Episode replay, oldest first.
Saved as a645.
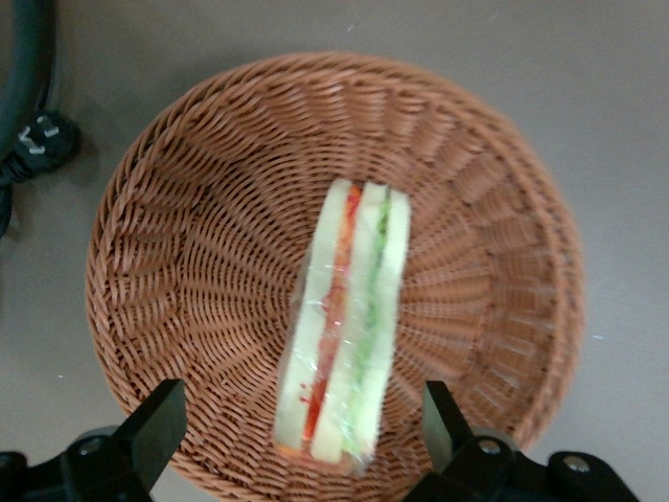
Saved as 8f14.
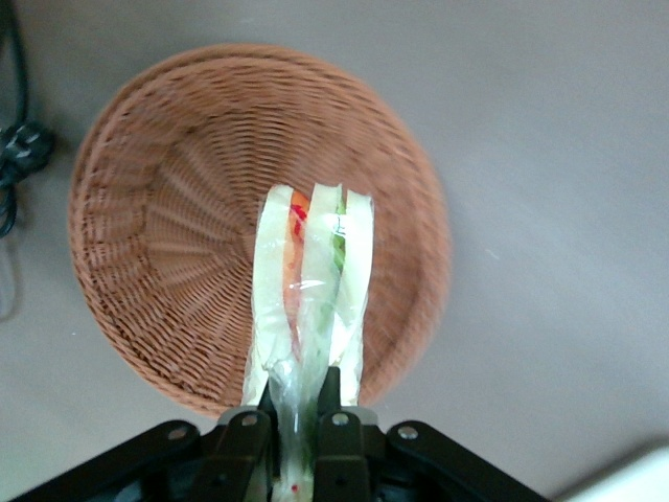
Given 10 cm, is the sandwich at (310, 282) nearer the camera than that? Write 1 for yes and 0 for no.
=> 0
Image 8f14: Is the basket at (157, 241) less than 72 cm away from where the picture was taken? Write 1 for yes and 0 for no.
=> 1
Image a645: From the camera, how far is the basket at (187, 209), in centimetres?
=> 26.9
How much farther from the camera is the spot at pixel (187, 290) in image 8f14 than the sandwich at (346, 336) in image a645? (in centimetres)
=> 16.1
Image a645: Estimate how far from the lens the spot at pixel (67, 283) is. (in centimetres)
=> 30.9
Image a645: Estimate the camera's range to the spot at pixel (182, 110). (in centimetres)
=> 22.4
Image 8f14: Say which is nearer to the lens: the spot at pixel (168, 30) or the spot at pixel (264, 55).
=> spot at pixel (264, 55)
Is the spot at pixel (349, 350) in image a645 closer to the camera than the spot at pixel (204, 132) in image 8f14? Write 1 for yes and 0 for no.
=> 1
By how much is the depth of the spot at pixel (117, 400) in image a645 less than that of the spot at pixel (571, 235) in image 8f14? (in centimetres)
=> 6.2
